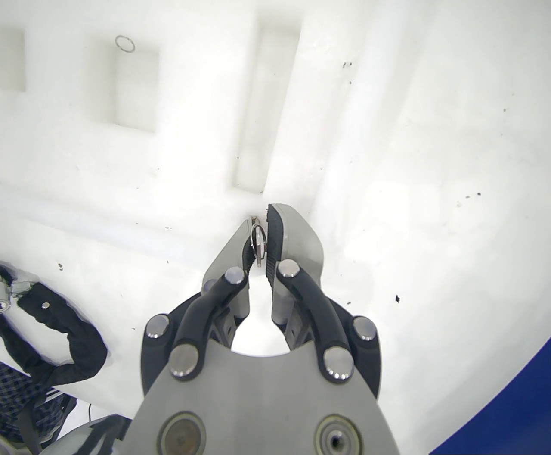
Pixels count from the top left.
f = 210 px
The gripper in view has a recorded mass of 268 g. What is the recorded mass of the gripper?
268 g
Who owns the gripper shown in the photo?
Can't tell from the photo.
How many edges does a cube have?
12 edges
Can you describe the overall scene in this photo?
A two-jawed metal gripper with black linkages reaches over a white surface that has several rectangular recesses, with a small shiny metal item between its jaw tips. A thin ring lies near one of the recesses, and dark specks are scattered about. Part of a black curved object and some checkered material show at the lower left, with a blue area at the lower right.
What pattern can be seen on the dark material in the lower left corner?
It has a small checkered pattern.
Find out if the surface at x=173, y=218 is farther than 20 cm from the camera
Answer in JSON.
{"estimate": false}
